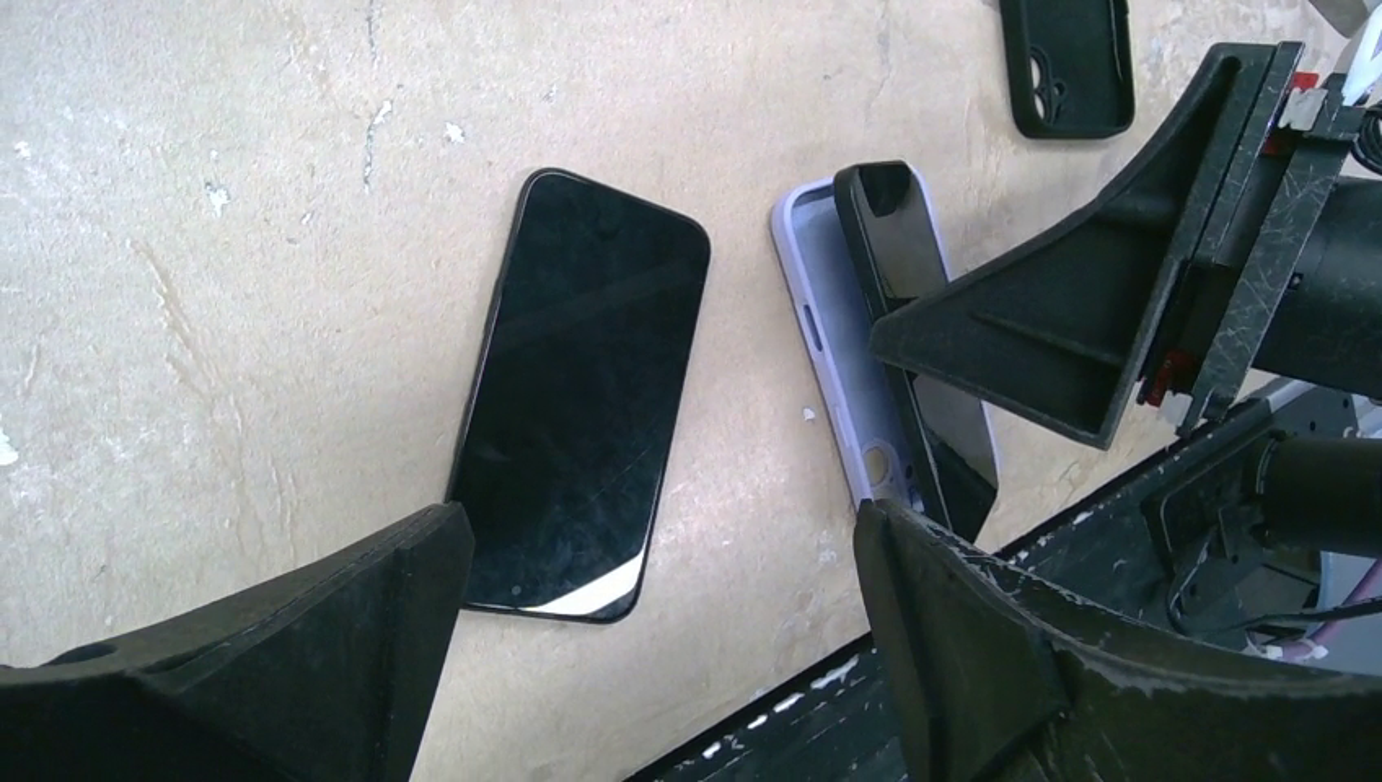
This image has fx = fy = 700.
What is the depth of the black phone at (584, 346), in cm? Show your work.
Real span ≈ 14.4 cm
Edges: (527, 613), (618, 191)
Span in the image = √((618 − 527)² + (613 − 191)²) = 432 px
Depth = focal length × real span ÷ span in the image = 700 × 14.4 ÷ 432 = 23.3 cm
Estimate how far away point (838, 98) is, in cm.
28.9
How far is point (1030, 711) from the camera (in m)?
0.075
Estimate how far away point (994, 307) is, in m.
0.206
